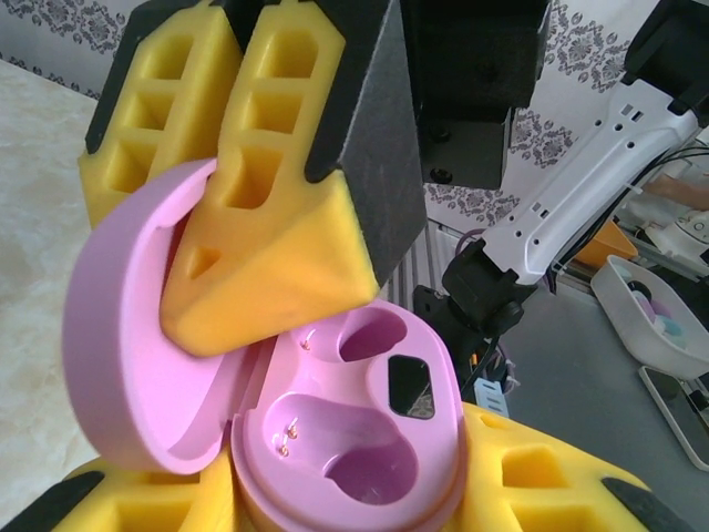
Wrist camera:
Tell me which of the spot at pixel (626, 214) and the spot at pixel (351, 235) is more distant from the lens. the spot at pixel (626, 214)
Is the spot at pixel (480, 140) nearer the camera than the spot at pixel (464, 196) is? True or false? true
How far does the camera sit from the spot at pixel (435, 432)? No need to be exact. 7 cm
